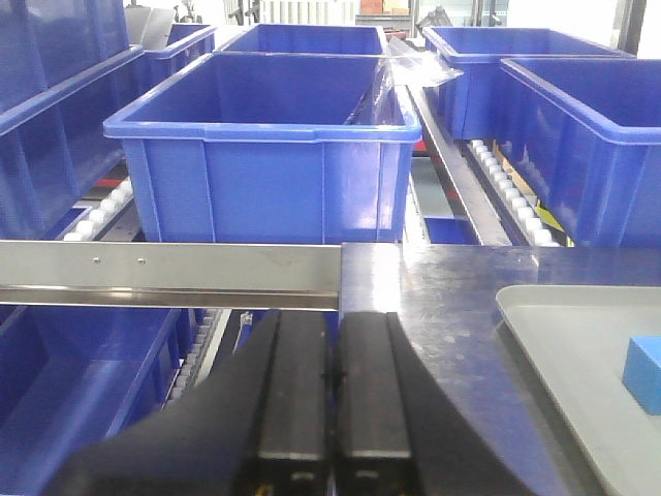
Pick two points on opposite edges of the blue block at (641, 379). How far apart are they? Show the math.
Actual span ≈ 4.4 cm
Edge pixels: (641, 336), (641, 407)
Span in pixels = 407 − 336 = 71 px
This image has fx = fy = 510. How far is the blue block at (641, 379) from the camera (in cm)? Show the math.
Depth = focal length × actual span / span in pixels = 510 × 4.4 / 71 = 31.6 cm
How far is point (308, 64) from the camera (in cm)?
93.1
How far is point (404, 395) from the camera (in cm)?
8.6
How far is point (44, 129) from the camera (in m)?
0.661
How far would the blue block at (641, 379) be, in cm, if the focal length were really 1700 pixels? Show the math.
Depth = focal length × actual span / span in pixels = 1700 × 4.4 / 71 = 105.4 cm
